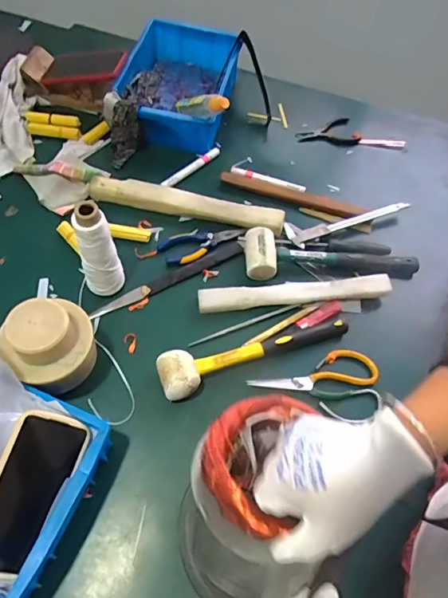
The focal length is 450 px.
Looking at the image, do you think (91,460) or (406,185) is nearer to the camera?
(91,460)

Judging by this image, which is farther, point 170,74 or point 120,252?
point 170,74

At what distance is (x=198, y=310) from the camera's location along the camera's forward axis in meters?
0.687

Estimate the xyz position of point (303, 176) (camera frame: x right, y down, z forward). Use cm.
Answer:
(15.3, -23.7, 86.2)

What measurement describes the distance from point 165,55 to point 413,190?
0.605 meters

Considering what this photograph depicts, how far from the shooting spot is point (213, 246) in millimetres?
736

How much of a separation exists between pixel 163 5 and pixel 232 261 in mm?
1274

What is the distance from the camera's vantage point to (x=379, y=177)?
891 millimetres

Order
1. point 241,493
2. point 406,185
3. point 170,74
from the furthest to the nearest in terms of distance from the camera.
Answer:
point 170,74
point 406,185
point 241,493

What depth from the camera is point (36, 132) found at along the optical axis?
855 mm

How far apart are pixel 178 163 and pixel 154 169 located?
0.198 ft

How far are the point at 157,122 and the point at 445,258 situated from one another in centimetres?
56.4

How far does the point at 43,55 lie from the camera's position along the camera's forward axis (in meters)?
0.889

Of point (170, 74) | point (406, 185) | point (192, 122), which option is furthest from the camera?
point (170, 74)

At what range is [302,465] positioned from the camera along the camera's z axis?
33.0 cm

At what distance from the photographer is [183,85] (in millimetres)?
976

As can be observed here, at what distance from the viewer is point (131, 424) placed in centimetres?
58.9

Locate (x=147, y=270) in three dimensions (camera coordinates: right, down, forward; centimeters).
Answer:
(-12.3, -4.5, 71.2)

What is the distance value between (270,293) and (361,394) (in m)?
0.197

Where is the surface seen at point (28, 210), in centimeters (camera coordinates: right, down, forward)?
(-33.3, -15.0, 75.8)

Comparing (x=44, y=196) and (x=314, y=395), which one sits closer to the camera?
(x=314, y=395)

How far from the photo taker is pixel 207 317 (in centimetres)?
68.6

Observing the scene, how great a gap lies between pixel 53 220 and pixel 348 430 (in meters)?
0.599
